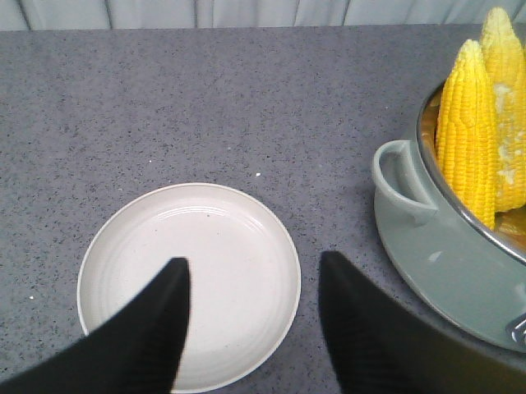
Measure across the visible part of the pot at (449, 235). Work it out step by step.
True size ≈ 18.6 cm
Endpoints: (398, 140), (511, 348)
Size in pixels = √((511 − 398)² + (348 − 140)²) = 237 px
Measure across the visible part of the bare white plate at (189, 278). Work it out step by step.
True size ≈ 19.4 cm
Endpoints: (106, 223), (281, 340)
Size in pixels = √((281 − 106)² + (340 − 223)²) = 211 px
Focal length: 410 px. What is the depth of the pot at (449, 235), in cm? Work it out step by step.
Depth = focal length × true size / size in pixels = 410 × 18.6 / 237 = 32.2 cm
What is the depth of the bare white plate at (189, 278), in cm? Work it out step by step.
Depth = focal length × true size / size in pixels = 410 × 19.4 / 211 = 37.7 cm
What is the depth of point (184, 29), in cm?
64.2
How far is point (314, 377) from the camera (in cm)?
33.7
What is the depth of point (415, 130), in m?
0.342
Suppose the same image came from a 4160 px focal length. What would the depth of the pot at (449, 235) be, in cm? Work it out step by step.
Depth = focal length × true size / size in pixels = 4160 × 18.6 / 237 = 326.5 cm
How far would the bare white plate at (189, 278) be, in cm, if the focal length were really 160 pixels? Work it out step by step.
Depth = focal length × true size / size in pixels = 160 × 19.4 / 211 = 14.7 cm
